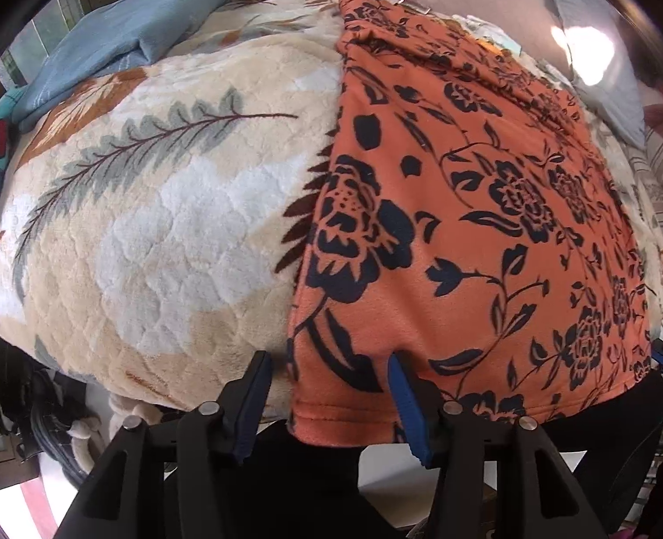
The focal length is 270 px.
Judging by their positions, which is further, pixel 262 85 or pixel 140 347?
pixel 262 85

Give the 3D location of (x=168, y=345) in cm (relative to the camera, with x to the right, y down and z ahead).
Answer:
(-7.9, 3.6, 11.0)

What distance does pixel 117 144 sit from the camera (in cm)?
12.7

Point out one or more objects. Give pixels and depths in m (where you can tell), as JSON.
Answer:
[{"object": "cream plush leaf-patterned blanket", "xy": [153, 232], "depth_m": 0.117}, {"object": "blue folded cloth", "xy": [122, 42]}]

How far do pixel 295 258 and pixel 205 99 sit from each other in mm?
135

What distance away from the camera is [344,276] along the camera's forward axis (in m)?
0.12

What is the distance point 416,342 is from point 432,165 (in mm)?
106

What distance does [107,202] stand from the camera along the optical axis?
0.382 ft

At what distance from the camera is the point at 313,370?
105 mm

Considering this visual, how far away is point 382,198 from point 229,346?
4.09 inches

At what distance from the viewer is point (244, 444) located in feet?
0.20

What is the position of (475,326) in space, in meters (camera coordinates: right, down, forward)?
(0.076, 0.029, 0.125)

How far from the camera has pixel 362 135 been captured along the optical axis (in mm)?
140

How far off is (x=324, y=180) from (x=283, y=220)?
0.03 meters

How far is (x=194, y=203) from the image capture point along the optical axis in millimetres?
124

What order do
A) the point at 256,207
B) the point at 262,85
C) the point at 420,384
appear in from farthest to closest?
the point at 262,85 > the point at 256,207 > the point at 420,384

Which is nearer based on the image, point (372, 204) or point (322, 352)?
point (322, 352)

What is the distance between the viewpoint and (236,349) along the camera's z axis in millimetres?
114
